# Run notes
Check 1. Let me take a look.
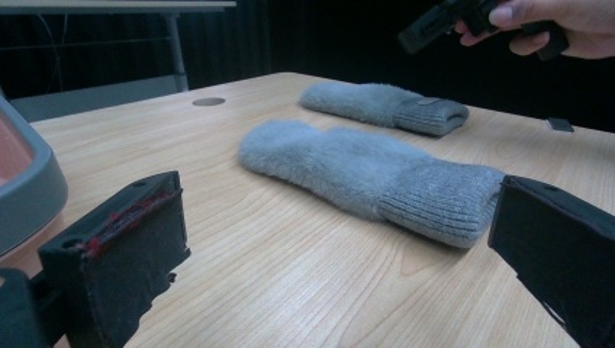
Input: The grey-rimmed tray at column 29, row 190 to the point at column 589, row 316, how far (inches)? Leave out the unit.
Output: 5.6
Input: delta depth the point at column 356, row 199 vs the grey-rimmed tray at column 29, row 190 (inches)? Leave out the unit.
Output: 5.1
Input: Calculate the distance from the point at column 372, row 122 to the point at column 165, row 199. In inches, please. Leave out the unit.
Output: 13.5
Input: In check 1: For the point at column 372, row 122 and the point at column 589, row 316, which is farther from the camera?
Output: point at column 372, row 122
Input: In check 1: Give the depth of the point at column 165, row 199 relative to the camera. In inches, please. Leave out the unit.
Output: 3.1
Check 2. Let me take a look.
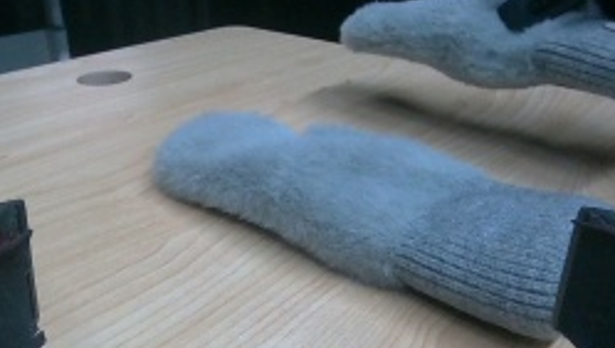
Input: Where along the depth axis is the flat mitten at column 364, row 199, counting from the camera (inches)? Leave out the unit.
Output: 9.0
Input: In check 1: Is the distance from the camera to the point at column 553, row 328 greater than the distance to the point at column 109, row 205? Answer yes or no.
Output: yes
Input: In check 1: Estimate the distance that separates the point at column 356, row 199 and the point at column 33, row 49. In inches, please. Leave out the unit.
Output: 67.8
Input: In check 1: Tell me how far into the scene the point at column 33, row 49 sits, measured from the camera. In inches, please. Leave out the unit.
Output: 52.2
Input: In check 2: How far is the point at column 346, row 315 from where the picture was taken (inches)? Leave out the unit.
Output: 8.1
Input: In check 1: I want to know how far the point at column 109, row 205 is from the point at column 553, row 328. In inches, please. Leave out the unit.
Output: 7.5
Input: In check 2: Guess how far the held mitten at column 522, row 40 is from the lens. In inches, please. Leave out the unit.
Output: 13.0
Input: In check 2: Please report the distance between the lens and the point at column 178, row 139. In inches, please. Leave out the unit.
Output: 11.4
